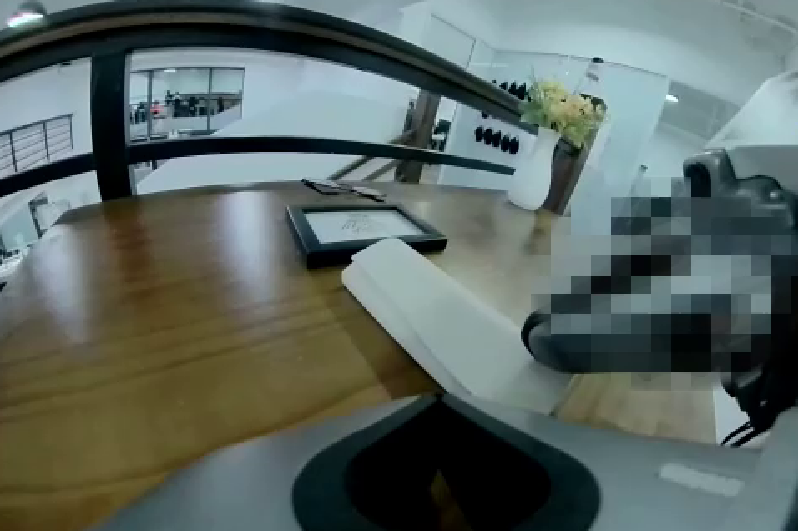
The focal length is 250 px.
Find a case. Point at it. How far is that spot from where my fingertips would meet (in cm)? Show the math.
Where the fingertips would meet: at (450, 391), depth ~ 11.0 cm
Case: at (431, 298), depth ~ 15.9 cm
Ahead = object depth - fingertip depth = 15.9 - 11.0 = 4.9 cm
Right of the fingertips ~ -0.9 cm
Down from the fingertips ~ -4.0 cm
Distance = sqrt(ahead**2 + right**2 + down**2) = sqrt(4.9**2 + (-0.9)**2 + (-4.0)**2) = 6.4 cm
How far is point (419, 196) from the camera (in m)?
0.444
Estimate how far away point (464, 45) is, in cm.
283.0
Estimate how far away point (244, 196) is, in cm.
27.4
